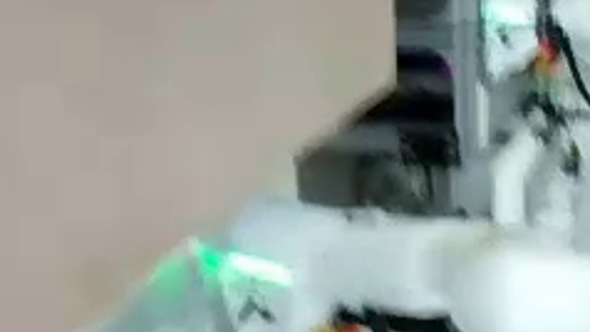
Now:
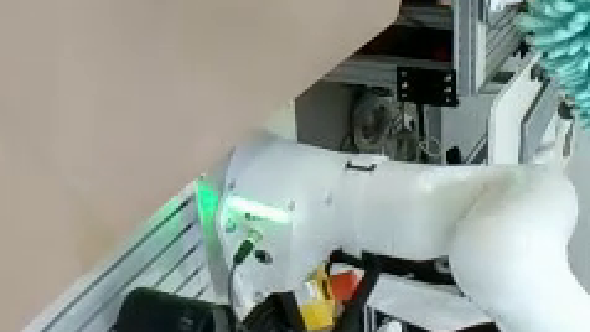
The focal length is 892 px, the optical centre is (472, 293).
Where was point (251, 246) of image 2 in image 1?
[255, 305]
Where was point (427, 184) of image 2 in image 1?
[431, 235]
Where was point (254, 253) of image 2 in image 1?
[257, 312]
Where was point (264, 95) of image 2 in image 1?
[264, 154]
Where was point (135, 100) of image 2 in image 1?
[131, 159]
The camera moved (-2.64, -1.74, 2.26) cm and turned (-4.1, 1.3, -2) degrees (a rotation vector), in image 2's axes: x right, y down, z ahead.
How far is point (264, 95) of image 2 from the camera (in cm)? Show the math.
Same point in image 1: (264, 154)
Lens distortion: too large to triangulate
Estimated depth ≈ 82.6 cm
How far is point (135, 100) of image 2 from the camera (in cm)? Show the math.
Same point in image 1: (131, 159)
Lens distortion: too large to triangulate
Estimated depth ≈ 61.8 cm
